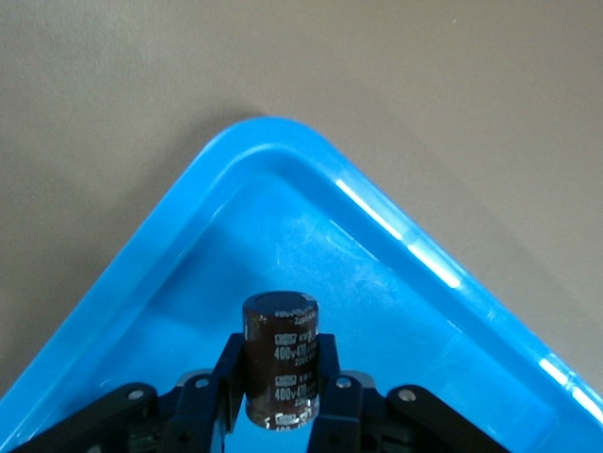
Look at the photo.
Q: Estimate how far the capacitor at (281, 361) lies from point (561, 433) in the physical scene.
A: Around 23.5 cm.
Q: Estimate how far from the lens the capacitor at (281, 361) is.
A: I'd say 12.7 cm.
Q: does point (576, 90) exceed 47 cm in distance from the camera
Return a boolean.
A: false
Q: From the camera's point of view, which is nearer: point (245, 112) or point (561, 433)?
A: Closer: point (245, 112)
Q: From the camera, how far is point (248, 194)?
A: It's 18.1 cm away.
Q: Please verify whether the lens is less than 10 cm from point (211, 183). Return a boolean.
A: false
